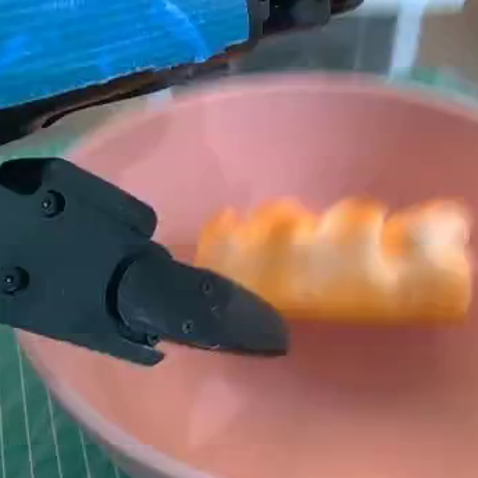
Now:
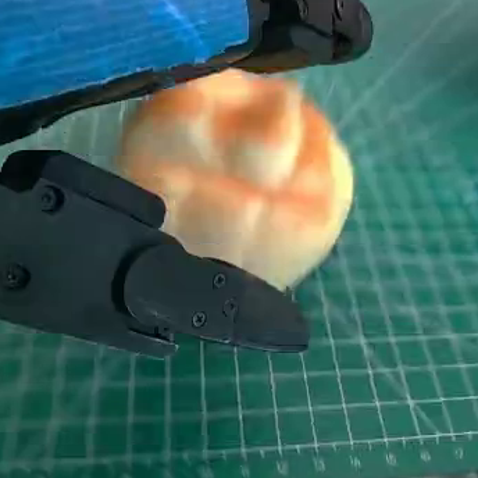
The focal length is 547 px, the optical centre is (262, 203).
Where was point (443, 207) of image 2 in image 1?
out of view
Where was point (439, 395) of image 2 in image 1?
out of view
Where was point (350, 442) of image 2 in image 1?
out of view
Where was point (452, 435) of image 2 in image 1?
out of view
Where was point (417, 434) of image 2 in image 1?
out of view
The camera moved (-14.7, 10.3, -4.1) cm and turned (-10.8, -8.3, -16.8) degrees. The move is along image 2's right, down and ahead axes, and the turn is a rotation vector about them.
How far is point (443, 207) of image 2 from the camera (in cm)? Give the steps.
In image 1: out of view, so can't triangulate
Depth by eye ≈ 20.2 cm
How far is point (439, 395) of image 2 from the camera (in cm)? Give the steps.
In image 1: out of view, so can't triangulate
Depth by eye ≈ 15.2 cm
